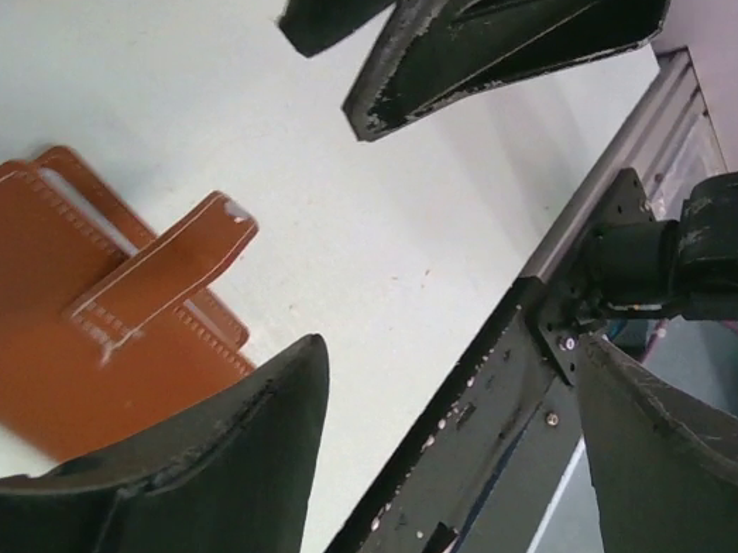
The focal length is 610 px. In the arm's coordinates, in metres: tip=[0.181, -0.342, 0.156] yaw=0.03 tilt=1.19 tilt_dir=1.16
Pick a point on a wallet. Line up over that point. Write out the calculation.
Wallet: pixel (27, 320)
Where the gripper would land: (191, 347)
Error right in the image ≈ -0.065 m
Error up in the image ≈ 0.009 m
Image right, in the arm's axes = (cos(yaw), sin(yaw)) = (cos(0.03), sin(0.03)) = (1.000, 0.030)
Image up, in the arm's axes = (-sin(yaw), cos(yaw)) = (-0.030, 1.000)
Move = error right * image right + error up * image up = -0.065 * (1.000, 0.030) + 0.009 * (-0.030, 1.000) = (-0.065, 0.007) m
Goal = tip + move = (0.181, -0.342) + (-0.065, 0.007) = (0.116, -0.335) m
Length of the move = sqrt((-0.065)^2 + 0.007^2) = 0.065 m
Lined up already (within 0.02 m)? 0.065 >= 0.02, so no
